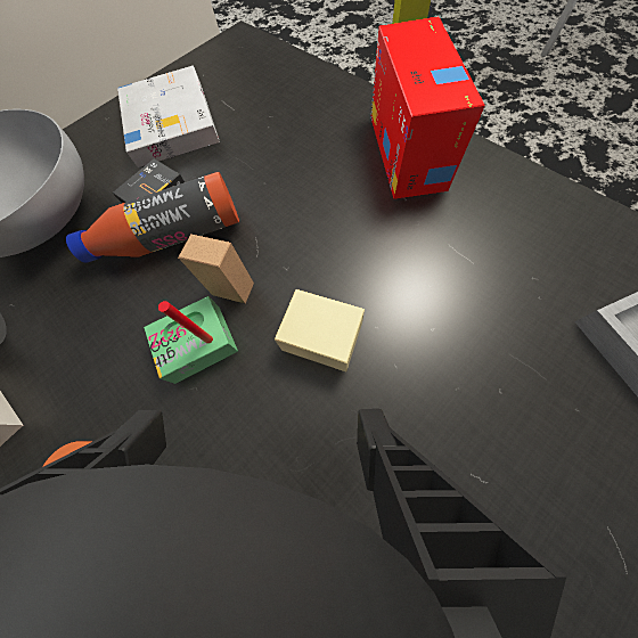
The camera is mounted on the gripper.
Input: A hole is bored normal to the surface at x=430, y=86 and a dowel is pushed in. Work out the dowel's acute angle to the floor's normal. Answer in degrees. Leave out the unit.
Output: 0
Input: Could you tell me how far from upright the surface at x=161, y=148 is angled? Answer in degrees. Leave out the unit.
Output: 0
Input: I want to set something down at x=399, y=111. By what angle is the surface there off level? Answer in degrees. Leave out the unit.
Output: 90
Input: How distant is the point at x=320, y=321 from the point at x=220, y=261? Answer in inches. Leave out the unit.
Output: 3.6
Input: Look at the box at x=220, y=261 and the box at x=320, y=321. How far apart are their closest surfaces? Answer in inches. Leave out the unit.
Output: 2.1
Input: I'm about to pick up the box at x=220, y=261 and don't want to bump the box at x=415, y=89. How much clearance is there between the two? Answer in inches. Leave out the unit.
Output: 7.1
